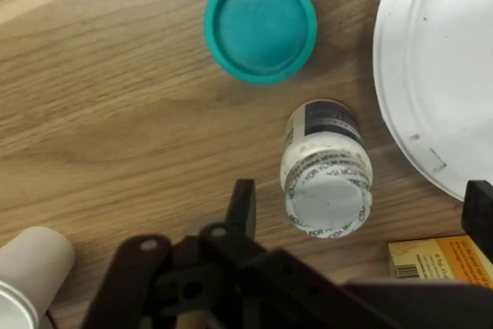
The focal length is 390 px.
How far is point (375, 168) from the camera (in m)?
0.26
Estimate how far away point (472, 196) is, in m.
0.15
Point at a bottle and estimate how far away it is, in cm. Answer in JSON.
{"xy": [327, 171], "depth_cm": 16.9}
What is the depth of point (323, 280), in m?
0.09
